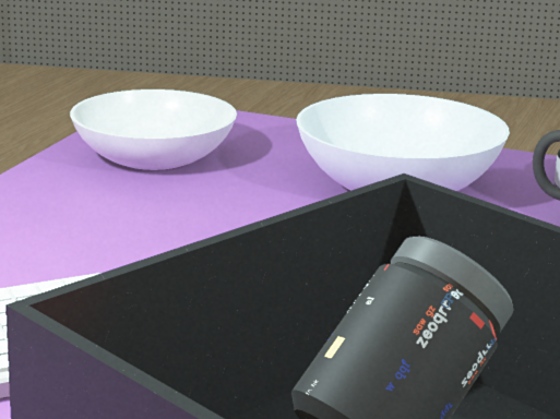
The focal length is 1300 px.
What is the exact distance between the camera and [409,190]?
0.83 meters

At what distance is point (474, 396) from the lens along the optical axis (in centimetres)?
80.9

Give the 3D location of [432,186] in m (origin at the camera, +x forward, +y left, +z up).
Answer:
(0.819, -0.096, 0.015)

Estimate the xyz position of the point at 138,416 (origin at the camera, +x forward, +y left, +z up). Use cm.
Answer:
(58.0, 6.3, -9.2)

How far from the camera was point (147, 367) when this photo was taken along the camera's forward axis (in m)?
0.71

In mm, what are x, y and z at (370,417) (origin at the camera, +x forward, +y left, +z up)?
(549, -38, -87)

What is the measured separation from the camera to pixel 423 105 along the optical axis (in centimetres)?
122.2

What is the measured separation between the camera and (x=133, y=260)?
3.265 feet

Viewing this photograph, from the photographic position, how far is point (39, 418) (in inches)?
25.37

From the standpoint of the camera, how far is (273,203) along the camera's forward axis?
111.6 cm

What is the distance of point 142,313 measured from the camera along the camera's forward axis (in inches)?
27.53

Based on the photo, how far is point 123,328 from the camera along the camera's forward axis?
693 millimetres
